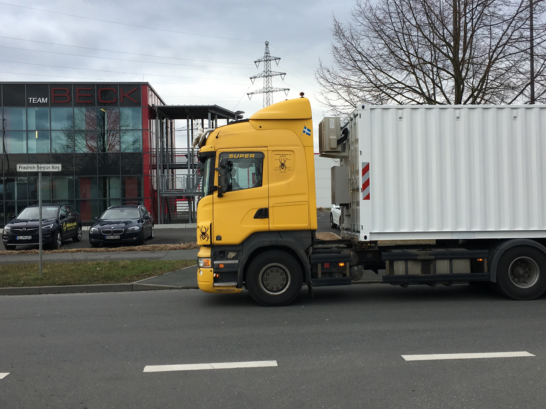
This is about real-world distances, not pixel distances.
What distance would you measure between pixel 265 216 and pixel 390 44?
10.6 m

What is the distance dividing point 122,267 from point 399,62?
34.3 feet

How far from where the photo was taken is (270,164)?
26.4ft

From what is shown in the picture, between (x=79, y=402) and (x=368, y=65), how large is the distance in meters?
14.6

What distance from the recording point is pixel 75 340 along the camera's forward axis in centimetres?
636

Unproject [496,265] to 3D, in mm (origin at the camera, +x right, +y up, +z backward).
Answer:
(3641, -997, -8093)

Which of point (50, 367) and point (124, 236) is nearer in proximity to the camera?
point (50, 367)

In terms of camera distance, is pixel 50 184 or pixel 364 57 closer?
pixel 364 57

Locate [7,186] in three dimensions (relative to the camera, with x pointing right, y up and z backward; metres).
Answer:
(-15.74, 1.07, -31.12)

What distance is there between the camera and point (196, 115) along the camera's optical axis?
3312cm

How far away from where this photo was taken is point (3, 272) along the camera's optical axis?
12463mm

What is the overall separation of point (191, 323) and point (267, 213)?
204 cm

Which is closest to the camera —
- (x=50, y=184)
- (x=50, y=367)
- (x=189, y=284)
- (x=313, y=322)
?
(x=50, y=367)

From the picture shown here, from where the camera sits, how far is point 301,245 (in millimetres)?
8058

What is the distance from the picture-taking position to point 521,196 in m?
8.17

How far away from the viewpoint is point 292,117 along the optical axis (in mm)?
8214

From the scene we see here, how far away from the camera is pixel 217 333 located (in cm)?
651

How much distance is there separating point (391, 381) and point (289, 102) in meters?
5.06

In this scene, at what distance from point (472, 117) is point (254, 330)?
4.92 metres

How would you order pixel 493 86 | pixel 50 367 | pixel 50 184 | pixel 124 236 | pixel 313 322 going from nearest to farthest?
pixel 50 367
pixel 313 322
pixel 493 86
pixel 124 236
pixel 50 184

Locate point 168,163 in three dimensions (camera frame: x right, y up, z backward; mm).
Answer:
(-6683, 2626, -33179)

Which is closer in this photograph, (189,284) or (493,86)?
(189,284)

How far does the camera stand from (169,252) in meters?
16.6
